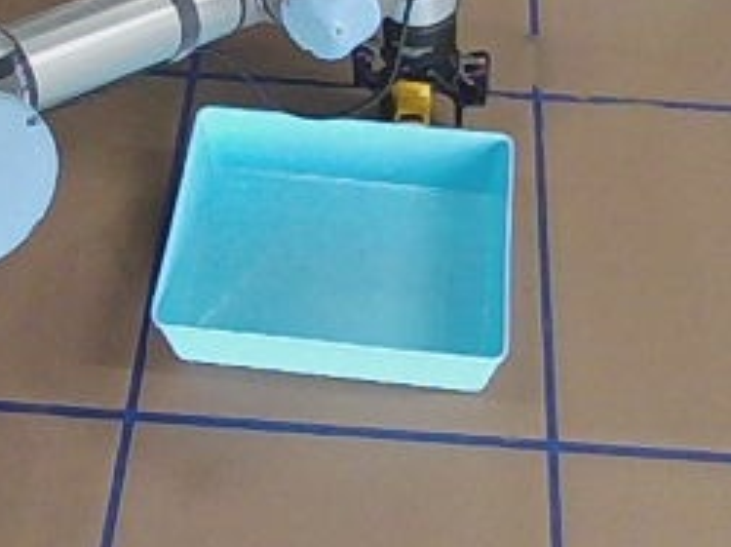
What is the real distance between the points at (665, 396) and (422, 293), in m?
0.251
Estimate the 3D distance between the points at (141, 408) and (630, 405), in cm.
46.6
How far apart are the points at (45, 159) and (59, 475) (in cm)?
44.3
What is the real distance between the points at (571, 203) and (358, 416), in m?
0.330
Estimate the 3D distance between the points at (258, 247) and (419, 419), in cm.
24.1
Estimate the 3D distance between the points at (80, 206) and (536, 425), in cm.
51.9
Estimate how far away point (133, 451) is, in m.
1.004
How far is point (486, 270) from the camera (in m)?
1.107
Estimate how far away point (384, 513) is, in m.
0.973
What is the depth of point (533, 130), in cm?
121.3
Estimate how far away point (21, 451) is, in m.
1.004
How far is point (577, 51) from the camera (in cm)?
127.4
